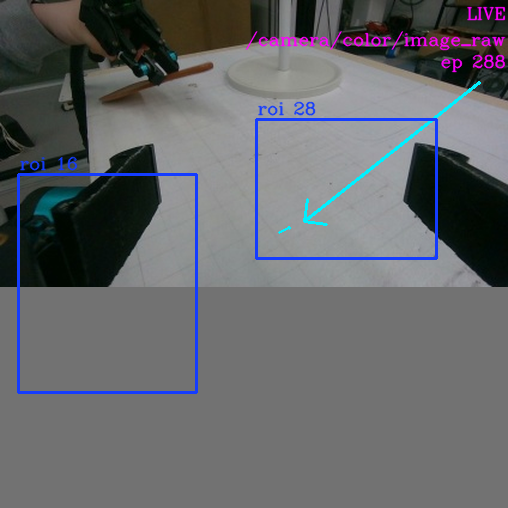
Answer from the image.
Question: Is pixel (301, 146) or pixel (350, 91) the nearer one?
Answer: pixel (301, 146)

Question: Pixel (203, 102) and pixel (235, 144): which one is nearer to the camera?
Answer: pixel (235, 144)

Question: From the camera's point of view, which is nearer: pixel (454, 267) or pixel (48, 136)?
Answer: pixel (454, 267)

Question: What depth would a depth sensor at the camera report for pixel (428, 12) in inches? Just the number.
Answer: 117.4

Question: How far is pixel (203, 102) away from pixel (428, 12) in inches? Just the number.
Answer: 142.6

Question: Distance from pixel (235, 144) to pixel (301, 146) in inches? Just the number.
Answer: 3.0

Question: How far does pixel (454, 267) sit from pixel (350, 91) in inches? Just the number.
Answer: 11.8

